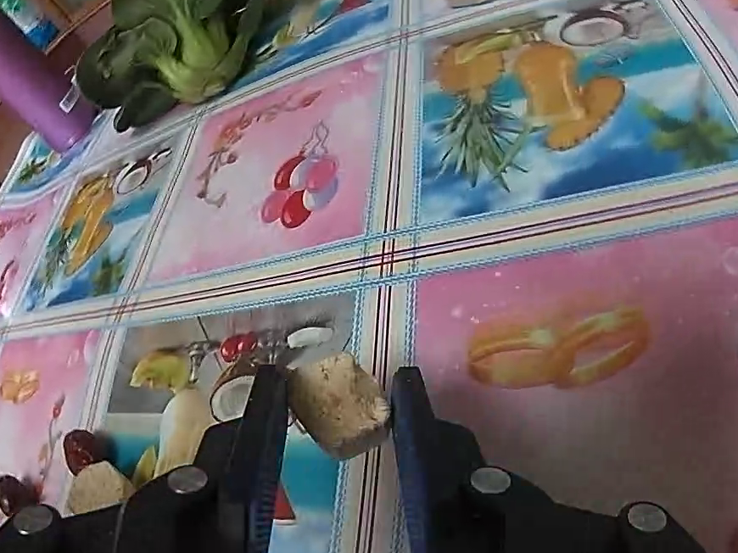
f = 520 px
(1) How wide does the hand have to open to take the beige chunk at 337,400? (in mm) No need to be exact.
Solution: 20
